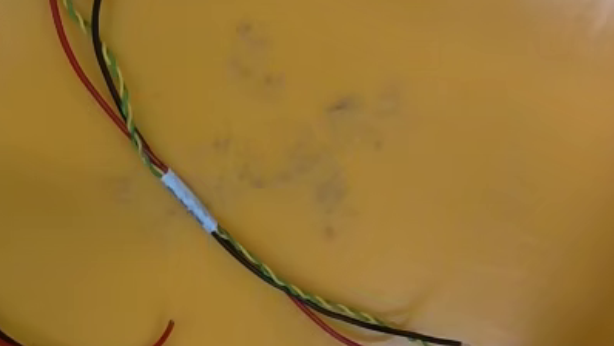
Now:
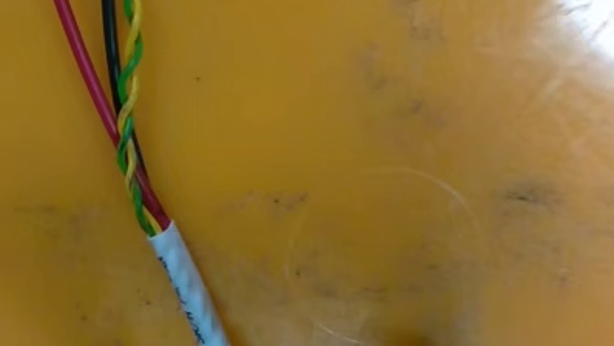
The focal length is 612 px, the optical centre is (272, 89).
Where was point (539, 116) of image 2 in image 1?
[330, 66]
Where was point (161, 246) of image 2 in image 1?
[166, 181]
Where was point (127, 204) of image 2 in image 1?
[146, 166]
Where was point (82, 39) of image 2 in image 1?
[101, 94]
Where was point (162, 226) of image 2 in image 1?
[164, 171]
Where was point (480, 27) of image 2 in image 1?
[283, 32]
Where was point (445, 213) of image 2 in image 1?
[301, 127]
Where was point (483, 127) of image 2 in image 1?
[304, 79]
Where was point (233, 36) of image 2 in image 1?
[168, 72]
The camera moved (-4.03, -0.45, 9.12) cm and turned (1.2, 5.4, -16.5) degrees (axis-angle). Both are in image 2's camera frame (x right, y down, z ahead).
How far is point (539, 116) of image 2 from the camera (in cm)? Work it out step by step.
Match in image 1: (330, 66)
Lens distortion: small
Without the rotation = (330, 66) rotated by (-1.2, -5.4, 16.5) degrees = (275, 88)
Shift in x = 275 - 539 = -264 px
Pixels from centre = 275 - 272 = 3 px
Depth = (focal length * move right - pixels from centre * move ahead) / shift = (612 * (-4.03) - 3 * 9.12) / (-264) = (-2466.36 - 27.36) / (-264) = -2493.72 / (-264) = 9.4 cm
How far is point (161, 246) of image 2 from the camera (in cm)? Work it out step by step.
Match in image 1: (166, 181)
Lens distortion: small
Without the rotation = (166, 181) rotated by (-1.2, -5.4, 16.5) degrees = (81, 153)
Shift in y = 153 - 246 = -93 px
Pixels from centre = 153 - 89 = 64 px
Depth = (focal length * move down - pixels from centre * move ahead) / shift = (612 * (-0.45) - 64 * 9.12) / (-93) = (-275.4 - 583.68) / (-93) = -859.08 / (-93) = 9.2 cm
